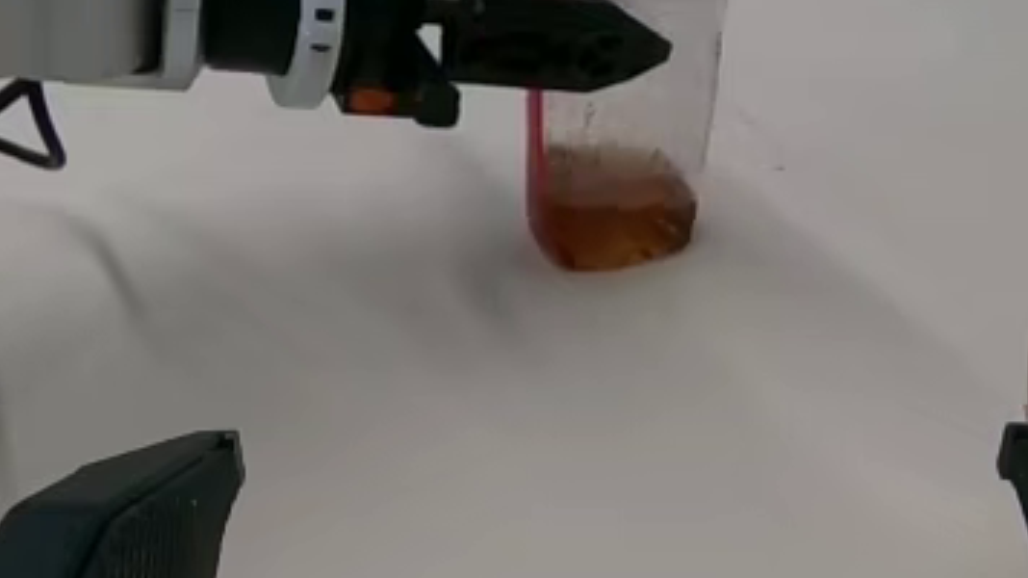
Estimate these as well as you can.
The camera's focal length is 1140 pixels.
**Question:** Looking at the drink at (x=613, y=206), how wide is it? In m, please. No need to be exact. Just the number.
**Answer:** 0.06

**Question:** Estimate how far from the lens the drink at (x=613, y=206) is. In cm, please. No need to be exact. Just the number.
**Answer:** 38

